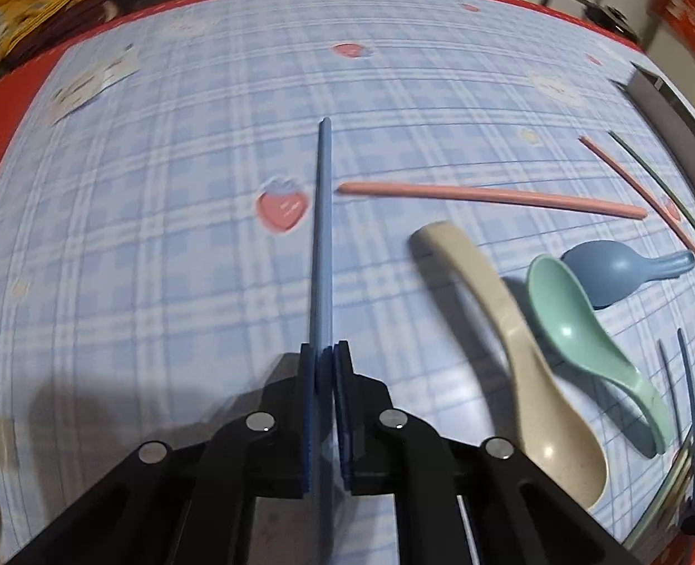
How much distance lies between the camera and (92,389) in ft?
0.38

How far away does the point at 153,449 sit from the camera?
6.1cm

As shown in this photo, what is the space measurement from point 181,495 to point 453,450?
2.58 inches

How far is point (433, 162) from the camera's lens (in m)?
0.18

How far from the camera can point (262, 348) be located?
13.1 cm

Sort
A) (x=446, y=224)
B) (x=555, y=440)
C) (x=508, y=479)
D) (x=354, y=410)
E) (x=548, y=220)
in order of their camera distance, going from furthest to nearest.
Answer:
(x=548, y=220) → (x=446, y=224) → (x=555, y=440) → (x=354, y=410) → (x=508, y=479)

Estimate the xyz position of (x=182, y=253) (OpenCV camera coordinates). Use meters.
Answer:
(-0.075, -0.013, 0.144)

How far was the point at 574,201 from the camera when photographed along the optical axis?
0.17 meters

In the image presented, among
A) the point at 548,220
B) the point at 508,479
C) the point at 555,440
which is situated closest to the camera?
the point at 508,479

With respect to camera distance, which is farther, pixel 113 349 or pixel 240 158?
pixel 240 158

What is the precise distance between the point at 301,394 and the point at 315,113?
16.2 centimetres

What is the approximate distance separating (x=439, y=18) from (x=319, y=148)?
0.812 feet

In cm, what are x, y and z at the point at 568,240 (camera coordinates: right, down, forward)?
(12.6, -2.2, 16.5)

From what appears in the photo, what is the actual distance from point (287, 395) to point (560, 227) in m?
0.17

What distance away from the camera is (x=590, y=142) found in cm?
20.2

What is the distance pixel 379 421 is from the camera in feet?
0.27

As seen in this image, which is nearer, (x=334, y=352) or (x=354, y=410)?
(x=354, y=410)

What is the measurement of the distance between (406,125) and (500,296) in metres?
0.12

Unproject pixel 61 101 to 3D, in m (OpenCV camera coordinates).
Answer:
(-0.250, -0.160, 0.191)

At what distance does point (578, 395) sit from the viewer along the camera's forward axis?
130 millimetres

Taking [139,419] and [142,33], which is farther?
[142,33]

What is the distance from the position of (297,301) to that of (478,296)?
7.3 centimetres

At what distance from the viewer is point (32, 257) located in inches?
5.32
